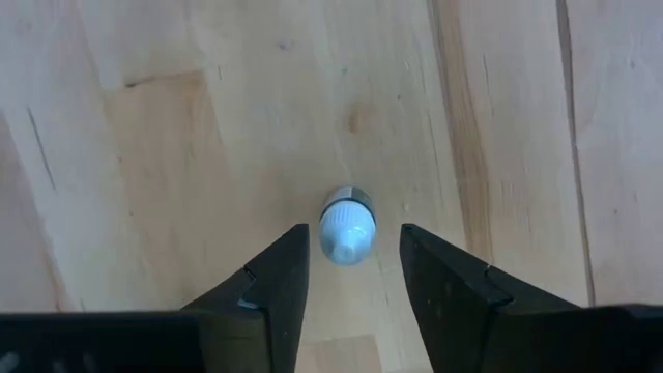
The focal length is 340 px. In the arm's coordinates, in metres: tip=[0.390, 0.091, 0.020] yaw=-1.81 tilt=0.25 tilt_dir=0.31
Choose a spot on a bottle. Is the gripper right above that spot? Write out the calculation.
Bottle: at (348, 217)
Going straight down, the gripper lands at: (362, 241)
Offset right in the picture ≈ -0.005 m
Offset up in the picture ≈ 0.010 m
Picture right, in the arm's axes = (cos(yaw), sin(yaw)) = (cos(-1.81), sin(-1.81)) = (-0.237, -0.972)
Picture up, in the arm's axes = (-sin(yaw), cos(yaw)) = (0.972, -0.237)
Move = offset right · picture right + offset up · picture up = -0.005 · (-0.237, -0.972) + 0.010 · (0.972, -0.237) = (0.011, 0.002) m
Target = tip + move = (0.390, 0.091) + (0.011, 0.002) = (0.401, 0.093) m
Length of the move = √(0.011² + 0.002²) = 0.011 m
Lined up (within 0.02 m)? 0.011 < 0.02, so yes
